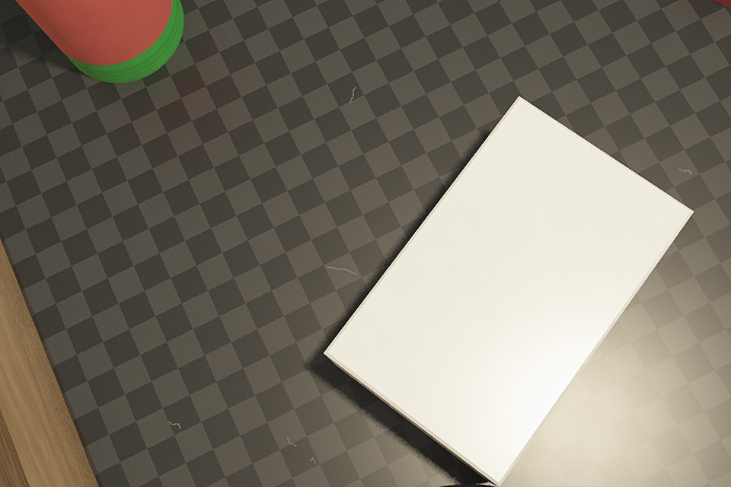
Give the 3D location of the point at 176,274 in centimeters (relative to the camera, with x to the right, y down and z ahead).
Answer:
(-6.2, 1.0, 29.5)

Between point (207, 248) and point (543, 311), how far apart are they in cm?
11.4

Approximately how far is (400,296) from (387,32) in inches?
4.20

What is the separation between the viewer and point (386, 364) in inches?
9.63

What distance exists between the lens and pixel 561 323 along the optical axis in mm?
244

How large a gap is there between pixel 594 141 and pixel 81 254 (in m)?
0.175

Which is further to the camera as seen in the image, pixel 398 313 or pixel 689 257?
pixel 689 257

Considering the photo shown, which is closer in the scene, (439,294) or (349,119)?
(439,294)

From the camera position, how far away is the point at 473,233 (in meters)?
0.251

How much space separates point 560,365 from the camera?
0.793ft

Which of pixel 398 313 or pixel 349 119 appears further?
pixel 349 119

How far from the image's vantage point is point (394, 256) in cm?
29.1

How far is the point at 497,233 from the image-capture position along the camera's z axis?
0.823 ft

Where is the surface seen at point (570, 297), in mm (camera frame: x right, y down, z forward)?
(56, 15, 245)

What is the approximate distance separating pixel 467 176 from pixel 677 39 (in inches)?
4.02

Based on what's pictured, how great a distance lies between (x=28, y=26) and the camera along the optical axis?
319mm

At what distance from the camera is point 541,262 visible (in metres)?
0.248
